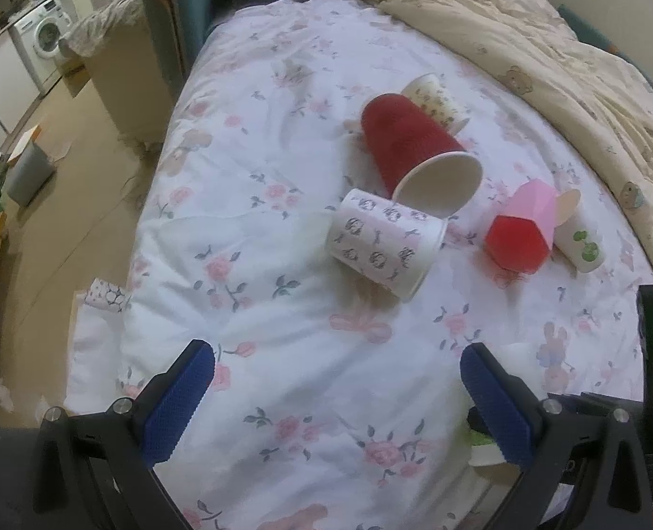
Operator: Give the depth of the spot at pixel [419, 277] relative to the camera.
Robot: 0.178 meters
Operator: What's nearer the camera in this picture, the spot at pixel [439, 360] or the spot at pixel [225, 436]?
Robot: the spot at pixel [225, 436]
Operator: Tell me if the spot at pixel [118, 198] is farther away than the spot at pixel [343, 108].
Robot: yes
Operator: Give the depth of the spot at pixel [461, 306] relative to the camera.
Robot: 0.231 meters
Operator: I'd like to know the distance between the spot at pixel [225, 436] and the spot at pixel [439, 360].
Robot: 0.167 meters
